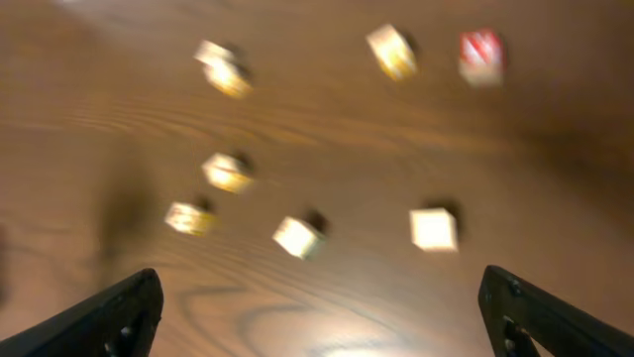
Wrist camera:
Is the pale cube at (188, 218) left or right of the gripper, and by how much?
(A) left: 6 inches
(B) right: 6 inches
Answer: A
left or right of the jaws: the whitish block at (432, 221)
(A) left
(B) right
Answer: B
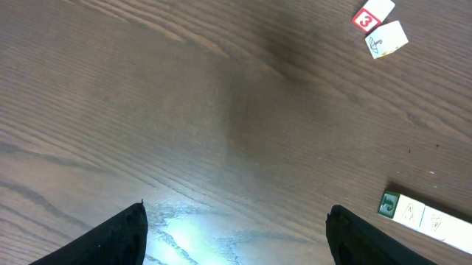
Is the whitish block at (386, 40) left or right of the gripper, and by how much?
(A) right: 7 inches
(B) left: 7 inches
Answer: A
